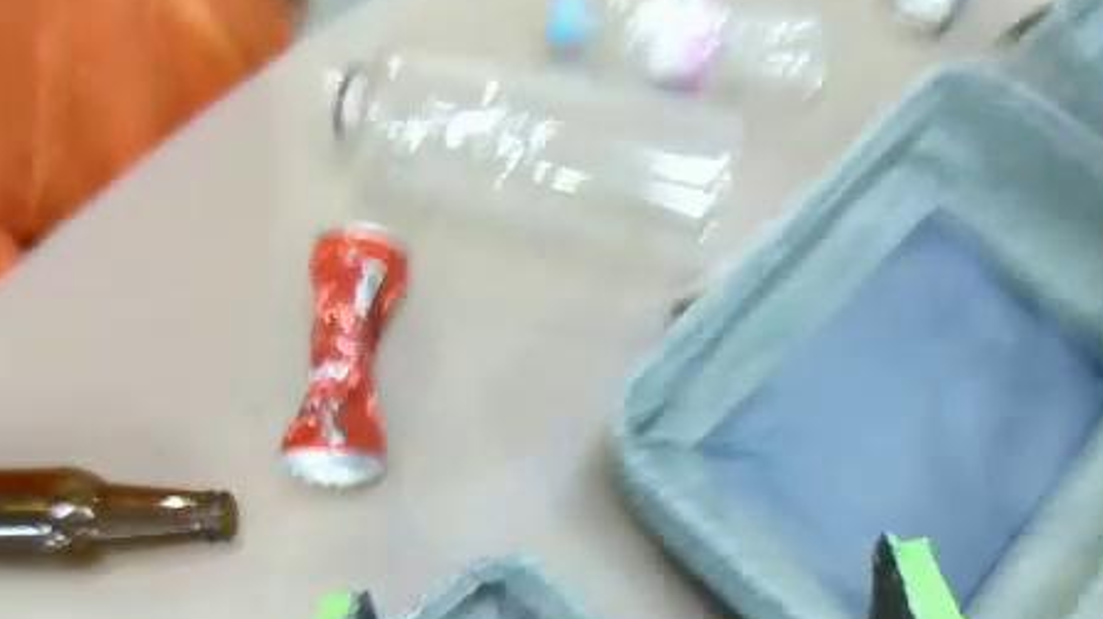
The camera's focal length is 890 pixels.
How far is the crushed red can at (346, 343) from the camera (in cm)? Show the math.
True span ≈ 13.0 cm
Opposite edges: (328, 487), (361, 227)
Apparent span = √((361 - 328)² + (487 - 227)²) = 262 px
Distance = focal length × true span / apparent span = 890 × 13.0 / 262 = 44.2 cm
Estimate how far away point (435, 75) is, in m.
0.538
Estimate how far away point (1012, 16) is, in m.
0.575
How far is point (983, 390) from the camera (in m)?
0.467
